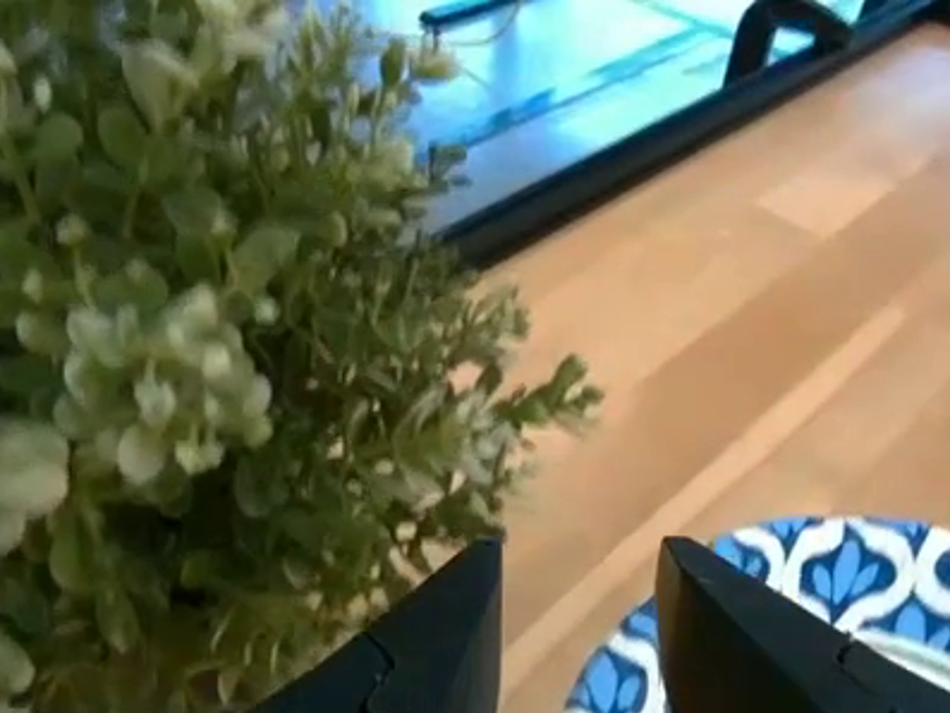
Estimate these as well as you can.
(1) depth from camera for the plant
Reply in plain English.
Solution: About 8.6 centimeters.
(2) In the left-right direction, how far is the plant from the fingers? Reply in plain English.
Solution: Looks like 5.2 centimeters to the left.
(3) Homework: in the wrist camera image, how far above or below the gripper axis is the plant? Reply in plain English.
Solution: About 2.8 centimeters up.
